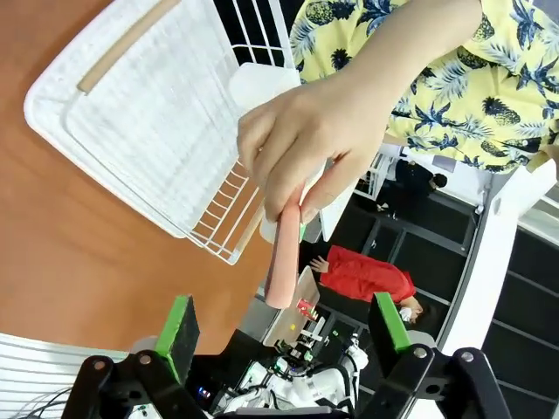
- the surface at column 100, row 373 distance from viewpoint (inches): 4
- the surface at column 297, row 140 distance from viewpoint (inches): 10
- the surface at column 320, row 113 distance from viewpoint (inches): 10
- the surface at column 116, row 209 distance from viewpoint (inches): 17
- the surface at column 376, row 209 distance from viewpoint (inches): 209
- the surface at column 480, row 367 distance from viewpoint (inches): 4
